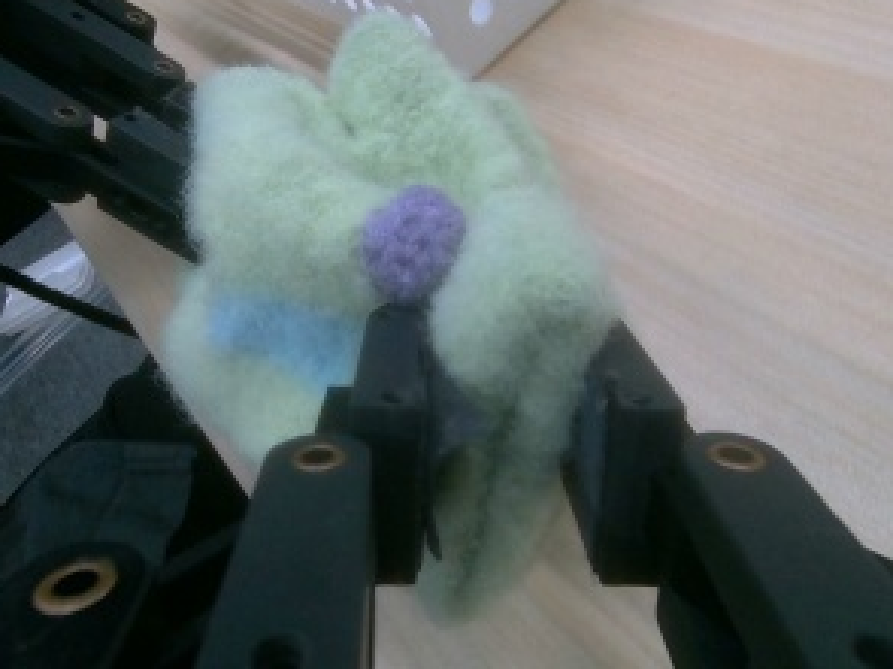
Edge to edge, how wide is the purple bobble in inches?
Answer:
0.6 inches
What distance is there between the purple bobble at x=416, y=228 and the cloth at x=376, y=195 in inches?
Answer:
0.4 inches
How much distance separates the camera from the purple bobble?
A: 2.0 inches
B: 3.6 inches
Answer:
B
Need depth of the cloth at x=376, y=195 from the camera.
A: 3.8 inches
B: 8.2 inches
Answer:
A
